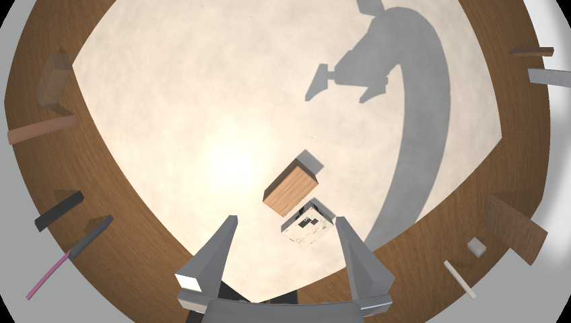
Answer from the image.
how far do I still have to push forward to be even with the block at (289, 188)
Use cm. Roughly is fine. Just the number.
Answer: 17
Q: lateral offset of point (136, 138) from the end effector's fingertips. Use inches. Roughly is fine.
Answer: 13 to the left
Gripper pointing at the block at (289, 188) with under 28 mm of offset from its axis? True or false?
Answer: false
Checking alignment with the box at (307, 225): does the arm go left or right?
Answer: right
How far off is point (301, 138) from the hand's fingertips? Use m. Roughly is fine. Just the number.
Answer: 0.22
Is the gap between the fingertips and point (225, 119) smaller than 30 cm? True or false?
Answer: true
